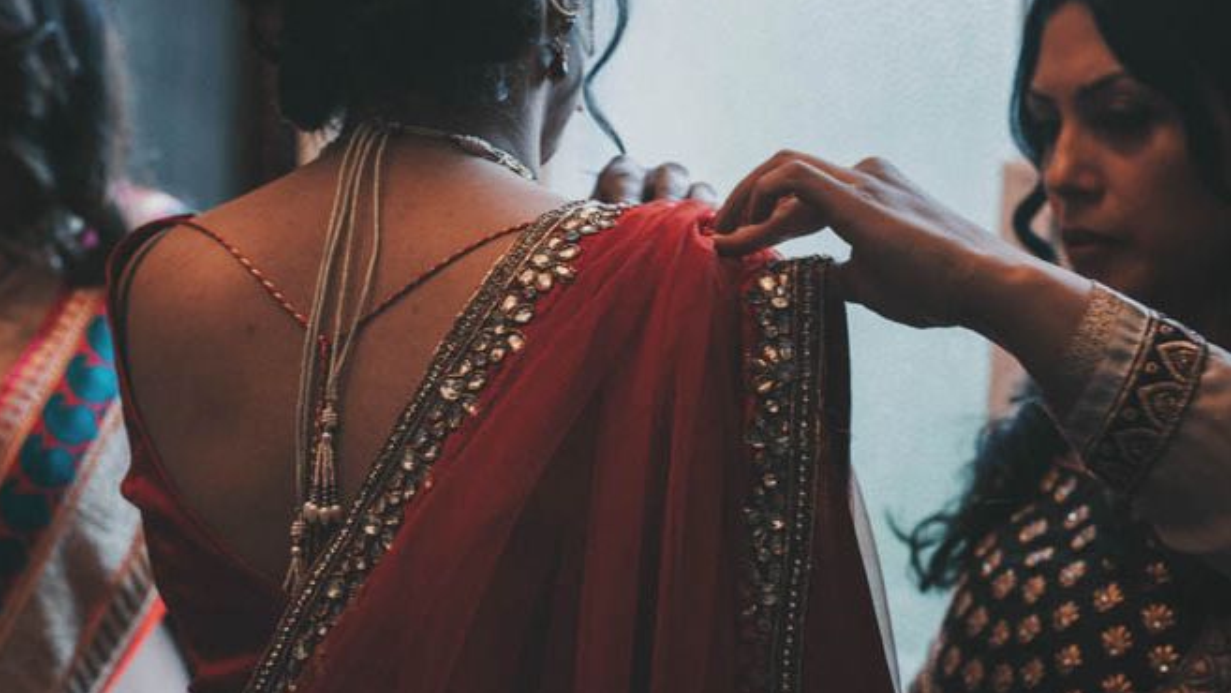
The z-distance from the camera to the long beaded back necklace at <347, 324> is 1.51 m.
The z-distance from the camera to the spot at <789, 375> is 1.46 m.
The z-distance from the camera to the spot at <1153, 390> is 1.54 m.
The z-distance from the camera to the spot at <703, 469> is 1.44 m.
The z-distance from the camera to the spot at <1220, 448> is 1.55 m.
